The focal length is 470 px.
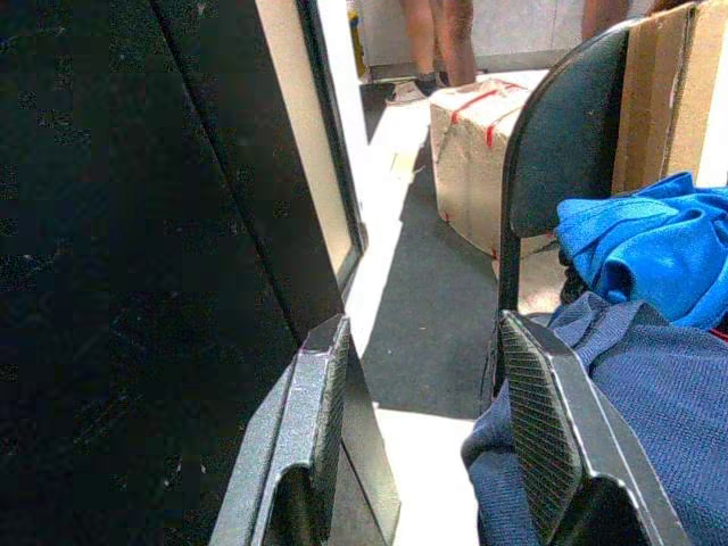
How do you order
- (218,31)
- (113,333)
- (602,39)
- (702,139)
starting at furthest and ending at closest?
(602,39), (702,139), (218,31), (113,333)

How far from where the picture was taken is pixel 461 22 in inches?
48.25

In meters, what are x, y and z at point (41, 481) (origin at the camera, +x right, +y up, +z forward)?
(-0.098, -0.062, 0.139)

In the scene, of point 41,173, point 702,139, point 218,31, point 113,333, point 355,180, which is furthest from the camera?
point 355,180

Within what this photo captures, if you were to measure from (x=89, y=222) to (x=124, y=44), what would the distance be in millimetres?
71

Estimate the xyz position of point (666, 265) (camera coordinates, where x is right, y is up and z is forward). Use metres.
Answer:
(0.145, 0.004, 0.225)

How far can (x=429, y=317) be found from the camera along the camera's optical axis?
1.084 m

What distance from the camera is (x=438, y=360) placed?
1001mm

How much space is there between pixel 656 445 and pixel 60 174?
21.5 centimetres

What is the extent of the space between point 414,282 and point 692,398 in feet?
3.279

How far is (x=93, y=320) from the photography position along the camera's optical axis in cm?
15.9

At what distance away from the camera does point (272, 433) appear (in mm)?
73

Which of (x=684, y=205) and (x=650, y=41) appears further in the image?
(x=650, y=41)

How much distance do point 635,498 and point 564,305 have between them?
20.8 cm

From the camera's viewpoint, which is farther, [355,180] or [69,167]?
[355,180]

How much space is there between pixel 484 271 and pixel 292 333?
914 mm

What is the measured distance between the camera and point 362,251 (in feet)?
3.995

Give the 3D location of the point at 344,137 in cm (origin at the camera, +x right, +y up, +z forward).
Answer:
(-5.4, 30.8, 104.8)

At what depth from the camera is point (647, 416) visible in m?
0.166

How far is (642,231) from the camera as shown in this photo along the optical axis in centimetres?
23.5

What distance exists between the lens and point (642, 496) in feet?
0.208

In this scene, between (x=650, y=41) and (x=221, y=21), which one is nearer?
(x=221, y=21)

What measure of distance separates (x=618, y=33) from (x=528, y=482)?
42.2 cm
